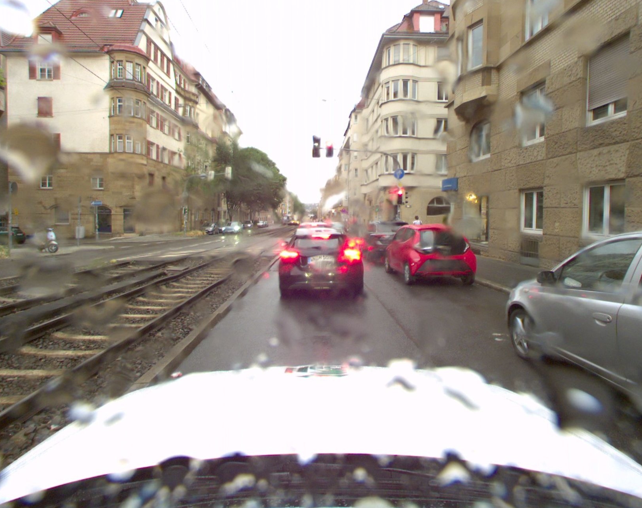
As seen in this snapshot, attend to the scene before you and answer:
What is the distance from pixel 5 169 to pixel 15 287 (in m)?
38.2

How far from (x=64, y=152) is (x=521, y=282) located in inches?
1552

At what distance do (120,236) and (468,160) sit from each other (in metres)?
30.4

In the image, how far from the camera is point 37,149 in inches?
1309

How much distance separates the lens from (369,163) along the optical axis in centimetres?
4535

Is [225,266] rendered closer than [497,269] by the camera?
No

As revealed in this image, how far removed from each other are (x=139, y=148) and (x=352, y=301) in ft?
108

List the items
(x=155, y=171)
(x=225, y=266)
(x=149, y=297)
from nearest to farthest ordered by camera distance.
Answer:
1. (x=149, y=297)
2. (x=225, y=266)
3. (x=155, y=171)

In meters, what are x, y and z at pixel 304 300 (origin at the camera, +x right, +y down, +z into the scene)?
(-0.35, 0.90, 7.71)

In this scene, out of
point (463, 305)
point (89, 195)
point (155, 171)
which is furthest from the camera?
point (155, 171)

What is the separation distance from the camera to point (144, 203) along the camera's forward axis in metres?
35.9

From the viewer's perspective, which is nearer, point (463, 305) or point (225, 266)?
point (463, 305)

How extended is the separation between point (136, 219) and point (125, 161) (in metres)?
5.32

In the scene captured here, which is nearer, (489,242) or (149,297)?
(149,297)

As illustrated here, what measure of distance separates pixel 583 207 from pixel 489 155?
18.9 feet

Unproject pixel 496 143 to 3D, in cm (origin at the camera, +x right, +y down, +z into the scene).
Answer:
(646, -404, 1400)

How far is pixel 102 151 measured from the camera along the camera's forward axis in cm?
3320

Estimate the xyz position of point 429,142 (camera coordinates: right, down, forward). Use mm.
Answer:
(9653, -9895, 33741)

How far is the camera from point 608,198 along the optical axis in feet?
29.8

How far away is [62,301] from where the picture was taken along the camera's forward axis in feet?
23.3

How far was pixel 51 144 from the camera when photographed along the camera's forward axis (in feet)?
108

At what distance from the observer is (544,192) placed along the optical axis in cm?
1123

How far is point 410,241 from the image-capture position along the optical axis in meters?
9.46
